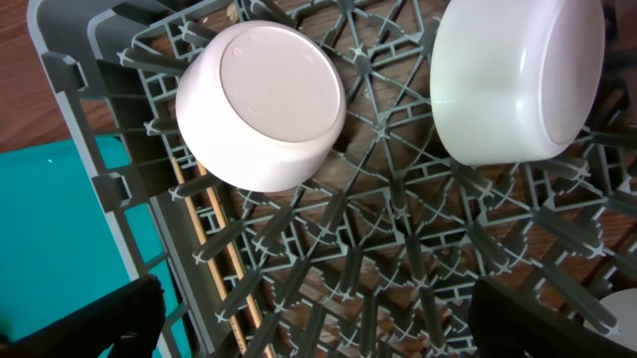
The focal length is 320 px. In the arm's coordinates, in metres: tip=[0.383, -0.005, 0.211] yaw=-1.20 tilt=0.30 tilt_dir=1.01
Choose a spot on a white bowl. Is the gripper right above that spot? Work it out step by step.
White bowl: at (517, 80)
Where the gripper would land: (357, 174)
Offset right in the image ≈ 0.082 m
Offset up in the image ≈ 0.070 m
Image right, in the arm's axes = (cos(yaw), sin(yaw)) = (cos(-1.20), sin(-1.20)) = (0.362, -0.932)
Image up, in the arm's axes = (-sin(yaw), cos(yaw)) = (0.932, 0.362)
Move = offset right · image right + offset up · image up = 0.082 · (0.362, -0.932) + 0.070 · (0.932, 0.362) = (0.095, -0.051) m
Goal = tip + move = (0.383, -0.005) + (0.095, -0.051) = (0.478, -0.056) m
Length of the move = √(0.095² + (-0.051)²) = 0.108 m
Lined up (within 0.02 m)? 0.108 ≥ 0.02, so no
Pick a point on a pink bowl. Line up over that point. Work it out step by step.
Pink bowl: at (261, 104)
Where the gripper would land: (357, 174)
Offset right in the image ≈ -0.053 m
Offset up in the image ≈ 0.058 m
Image right, in the arm's axes = (cos(yaw), sin(yaw)) = (cos(-1.20), sin(-1.20)) = (0.362, -0.932)
Image up, in the arm's axes = (-sin(yaw), cos(yaw)) = (0.932, 0.362)
Move = offset right · image right + offset up · image up = -0.053 · (0.362, -0.932) + 0.058 · (0.932, 0.362) = (0.035, 0.070) m
Goal = tip + move = (0.383, -0.005) + (0.035, 0.070) = (0.418, 0.065) m
Length of the move = √(0.035² + 0.070²) = 0.078 m
Lined up before moving (within 0.02 m)? 0.078 ≥ 0.02, so no
